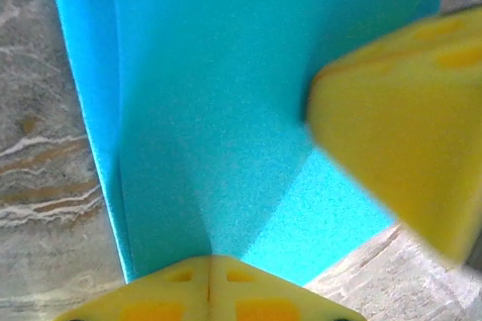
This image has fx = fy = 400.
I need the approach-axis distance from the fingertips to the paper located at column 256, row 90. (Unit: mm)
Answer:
5mm
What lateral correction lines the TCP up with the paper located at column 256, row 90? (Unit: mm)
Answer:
right: 10mm
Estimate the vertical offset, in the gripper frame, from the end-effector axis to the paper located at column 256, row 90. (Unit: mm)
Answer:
up: 45mm
